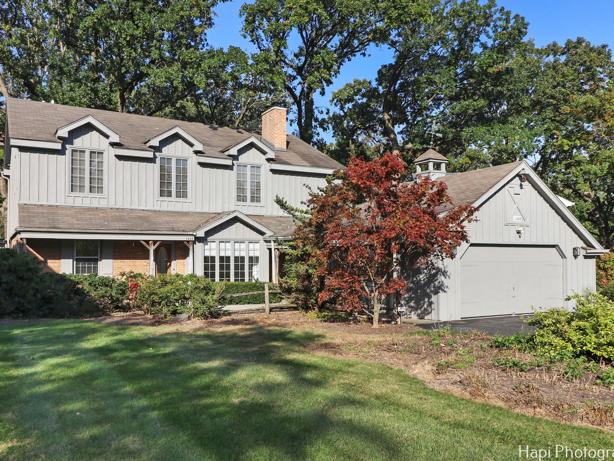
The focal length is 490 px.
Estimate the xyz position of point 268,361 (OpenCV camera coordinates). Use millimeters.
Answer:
(-766, 2592, 9678)

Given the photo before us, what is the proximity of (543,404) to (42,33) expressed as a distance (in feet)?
114

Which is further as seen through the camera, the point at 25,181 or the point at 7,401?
the point at 25,181

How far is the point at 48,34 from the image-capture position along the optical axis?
3042 cm

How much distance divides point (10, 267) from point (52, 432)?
1080 cm

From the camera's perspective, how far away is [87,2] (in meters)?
30.3

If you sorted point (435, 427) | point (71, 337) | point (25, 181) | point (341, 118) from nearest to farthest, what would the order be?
point (435, 427), point (71, 337), point (25, 181), point (341, 118)

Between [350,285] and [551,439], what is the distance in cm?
840

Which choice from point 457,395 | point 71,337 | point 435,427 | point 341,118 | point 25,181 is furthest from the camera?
point 341,118

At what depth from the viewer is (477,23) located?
33.8m

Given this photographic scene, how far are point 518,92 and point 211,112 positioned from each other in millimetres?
23034

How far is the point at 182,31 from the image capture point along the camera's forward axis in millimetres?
30712

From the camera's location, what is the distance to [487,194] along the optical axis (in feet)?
55.9

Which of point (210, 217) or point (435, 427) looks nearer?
point (435, 427)

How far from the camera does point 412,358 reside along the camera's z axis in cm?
994

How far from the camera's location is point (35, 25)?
97.3ft

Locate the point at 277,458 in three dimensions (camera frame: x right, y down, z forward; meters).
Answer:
(-0.31, 2.44, 5.24)

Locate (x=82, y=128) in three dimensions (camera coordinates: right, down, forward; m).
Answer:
(-9.29, -4.21, 20.13)

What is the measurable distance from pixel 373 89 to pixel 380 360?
3100 centimetres

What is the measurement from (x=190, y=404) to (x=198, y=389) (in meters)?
0.78

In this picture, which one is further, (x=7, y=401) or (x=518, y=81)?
(x=518, y=81)

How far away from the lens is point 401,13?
32.5 m

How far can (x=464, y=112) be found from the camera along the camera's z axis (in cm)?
3490
